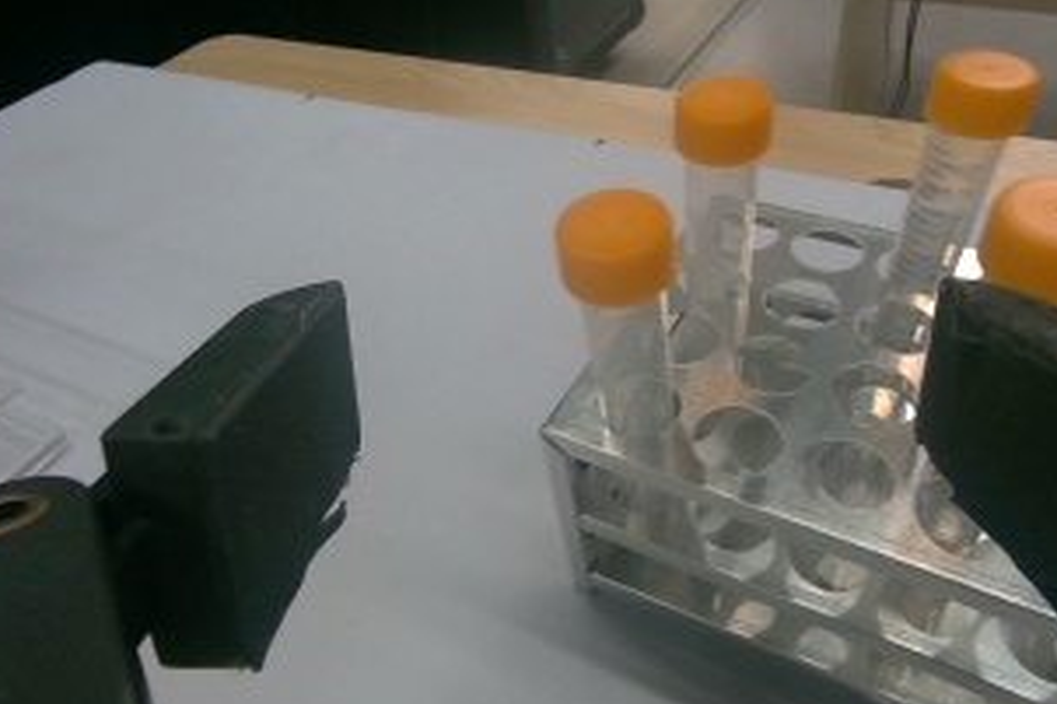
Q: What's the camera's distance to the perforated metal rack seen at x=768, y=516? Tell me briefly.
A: Close to 15.1 cm.
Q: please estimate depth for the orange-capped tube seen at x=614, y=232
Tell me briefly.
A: It's 13.0 cm away.
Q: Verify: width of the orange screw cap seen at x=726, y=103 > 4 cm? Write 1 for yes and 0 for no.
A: 0
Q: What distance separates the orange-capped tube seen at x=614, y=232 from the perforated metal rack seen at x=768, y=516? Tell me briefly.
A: Looks like 6.5 cm.
